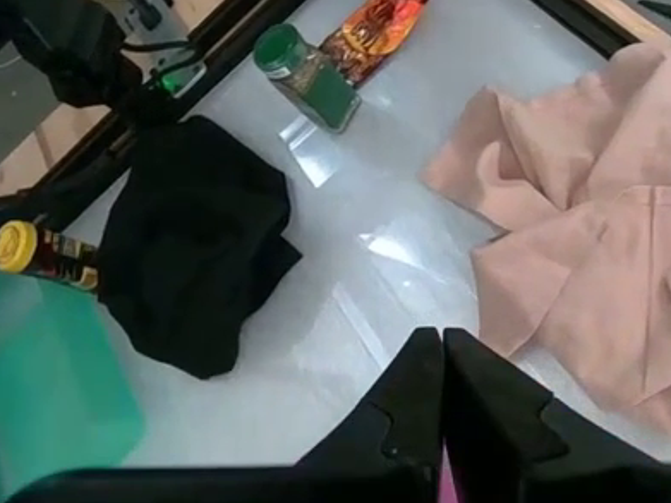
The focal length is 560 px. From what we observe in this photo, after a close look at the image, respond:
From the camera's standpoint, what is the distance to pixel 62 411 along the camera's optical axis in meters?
0.609

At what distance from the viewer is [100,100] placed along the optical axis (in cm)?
58.3

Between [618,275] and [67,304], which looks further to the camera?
[67,304]

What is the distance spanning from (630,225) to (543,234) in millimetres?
67

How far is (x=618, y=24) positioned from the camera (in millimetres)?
419

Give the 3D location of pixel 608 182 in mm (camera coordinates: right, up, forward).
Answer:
(193, 49, 376)

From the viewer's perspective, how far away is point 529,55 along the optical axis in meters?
0.469

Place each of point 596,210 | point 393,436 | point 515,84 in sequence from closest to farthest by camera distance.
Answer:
point 393,436 → point 596,210 → point 515,84

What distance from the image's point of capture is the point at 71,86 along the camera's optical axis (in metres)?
0.553

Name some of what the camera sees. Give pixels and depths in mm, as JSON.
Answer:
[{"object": "orange packet", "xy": [380, 23], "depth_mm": 545}, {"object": "green-lidded jar", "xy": [299, 72], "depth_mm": 468}]

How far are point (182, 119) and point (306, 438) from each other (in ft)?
1.286

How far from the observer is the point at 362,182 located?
514mm

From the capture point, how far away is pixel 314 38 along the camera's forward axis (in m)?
0.600

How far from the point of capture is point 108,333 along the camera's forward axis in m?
0.613

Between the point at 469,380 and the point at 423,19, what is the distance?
523 millimetres

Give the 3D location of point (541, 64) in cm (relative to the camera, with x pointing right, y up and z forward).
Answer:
(17.6, 16.0, 46.1)

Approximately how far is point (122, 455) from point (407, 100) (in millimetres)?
433
